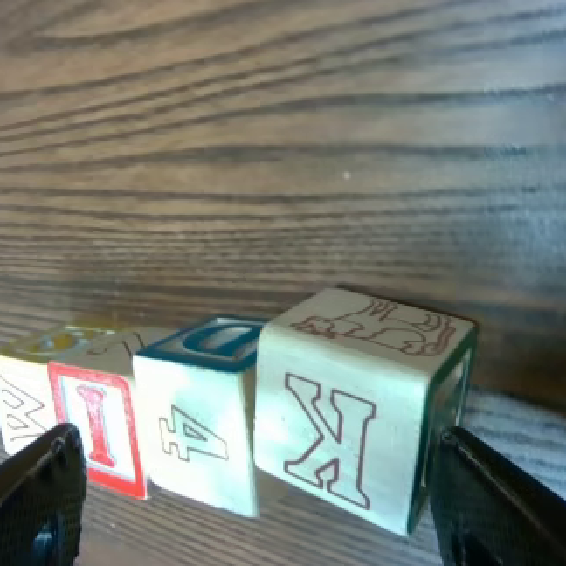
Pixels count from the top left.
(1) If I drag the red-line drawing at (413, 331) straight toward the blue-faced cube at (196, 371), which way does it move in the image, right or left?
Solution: left
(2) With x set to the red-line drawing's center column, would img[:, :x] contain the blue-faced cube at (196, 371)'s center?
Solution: yes
